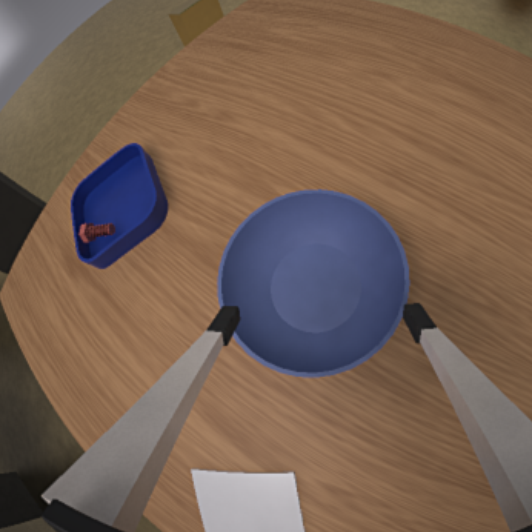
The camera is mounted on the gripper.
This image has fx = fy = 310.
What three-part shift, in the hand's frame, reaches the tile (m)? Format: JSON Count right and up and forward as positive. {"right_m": -0.050, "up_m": -0.176, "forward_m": -0.012}
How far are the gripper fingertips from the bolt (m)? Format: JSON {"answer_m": 0.260}
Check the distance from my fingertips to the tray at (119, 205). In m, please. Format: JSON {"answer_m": 0.261}
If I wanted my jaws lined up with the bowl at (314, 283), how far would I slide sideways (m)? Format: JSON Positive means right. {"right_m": -0.005}
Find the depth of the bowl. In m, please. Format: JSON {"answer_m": 0.222}
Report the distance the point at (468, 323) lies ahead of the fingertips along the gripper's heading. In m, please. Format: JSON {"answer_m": 0.061}
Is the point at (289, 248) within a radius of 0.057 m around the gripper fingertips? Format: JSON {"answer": false}
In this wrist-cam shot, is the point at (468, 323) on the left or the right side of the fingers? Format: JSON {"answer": "right"}
